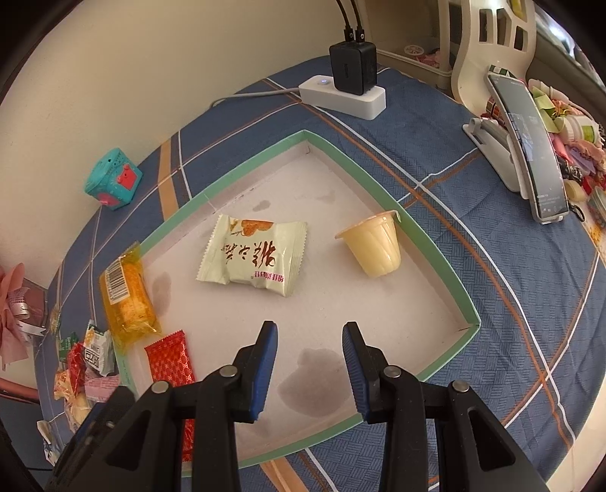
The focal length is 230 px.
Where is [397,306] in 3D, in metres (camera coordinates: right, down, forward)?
(0.065, 0.029, 0.157)

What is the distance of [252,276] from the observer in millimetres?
171

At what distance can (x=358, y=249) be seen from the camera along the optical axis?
0.150m

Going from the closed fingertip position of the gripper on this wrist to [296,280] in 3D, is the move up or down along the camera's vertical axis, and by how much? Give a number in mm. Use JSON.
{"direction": "up", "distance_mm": 25}

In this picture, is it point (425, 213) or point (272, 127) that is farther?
point (272, 127)

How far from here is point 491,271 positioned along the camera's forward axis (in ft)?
0.471

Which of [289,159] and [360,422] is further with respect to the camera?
[289,159]

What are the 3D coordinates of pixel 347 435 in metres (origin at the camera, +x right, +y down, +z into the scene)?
(0.029, 0.122, 0.133)

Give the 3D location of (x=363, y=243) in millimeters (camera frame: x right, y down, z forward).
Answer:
(36, -14, 147)

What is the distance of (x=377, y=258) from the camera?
0.479 feet

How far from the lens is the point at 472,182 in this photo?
0.585 feet

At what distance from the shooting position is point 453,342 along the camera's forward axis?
0.134 meters

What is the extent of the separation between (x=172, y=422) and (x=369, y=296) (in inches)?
5.73

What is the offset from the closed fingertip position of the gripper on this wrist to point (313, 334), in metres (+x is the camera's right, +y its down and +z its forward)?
(0.004, 0.013, 0.035)

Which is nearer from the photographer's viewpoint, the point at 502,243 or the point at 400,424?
the point at 400,424

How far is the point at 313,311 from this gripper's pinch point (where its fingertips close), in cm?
4.1

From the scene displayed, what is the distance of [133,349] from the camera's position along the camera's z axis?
0.193 metres

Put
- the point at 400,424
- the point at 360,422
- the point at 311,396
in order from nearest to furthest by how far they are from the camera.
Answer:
the point at 400,424 < the point at 360,422 < the point at 311,396

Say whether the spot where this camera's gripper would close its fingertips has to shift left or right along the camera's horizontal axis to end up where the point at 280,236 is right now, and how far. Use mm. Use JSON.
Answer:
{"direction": "left", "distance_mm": 22}

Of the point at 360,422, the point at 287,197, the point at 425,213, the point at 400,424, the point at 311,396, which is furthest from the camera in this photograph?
the point at 287,197

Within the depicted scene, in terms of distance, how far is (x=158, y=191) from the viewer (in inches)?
10.80

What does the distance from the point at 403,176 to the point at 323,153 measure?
0.081 meters

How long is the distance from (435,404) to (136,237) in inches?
13.87

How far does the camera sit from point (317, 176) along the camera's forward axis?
0.216 meters

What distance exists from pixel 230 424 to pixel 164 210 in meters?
0.285

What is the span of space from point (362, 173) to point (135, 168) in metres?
0.386

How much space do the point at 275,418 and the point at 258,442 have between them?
0.029m
